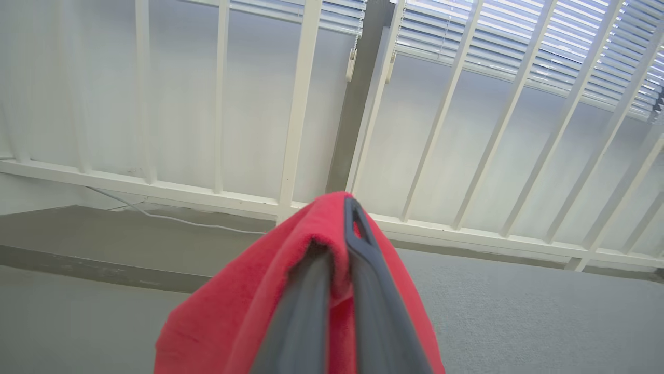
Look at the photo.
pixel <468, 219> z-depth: 965 mm
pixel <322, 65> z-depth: 855 mm
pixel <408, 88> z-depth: 869 mm
